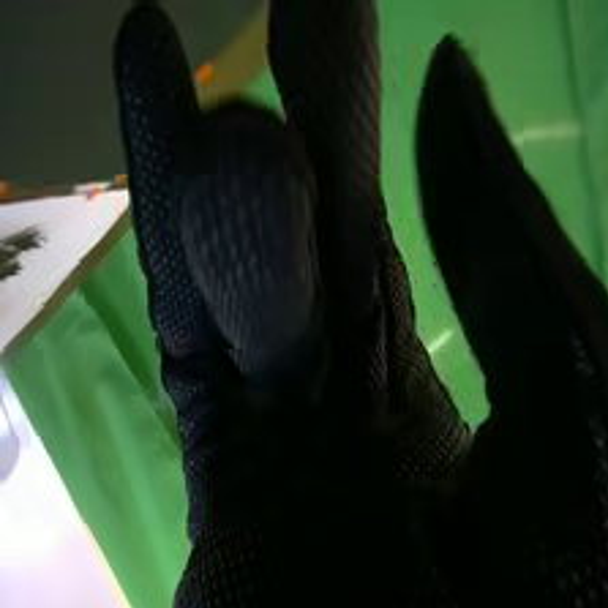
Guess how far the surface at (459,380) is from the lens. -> About 82.9 centimeters.
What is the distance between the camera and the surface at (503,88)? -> About 74.5 centimeters.
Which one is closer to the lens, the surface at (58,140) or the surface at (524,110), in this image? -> The surface at (58,140).
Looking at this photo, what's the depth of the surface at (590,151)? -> About 75.5 centimeters.
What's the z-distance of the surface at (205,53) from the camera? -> About 28.9 centimeters.
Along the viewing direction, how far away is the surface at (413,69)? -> About 73.1 centimeters.
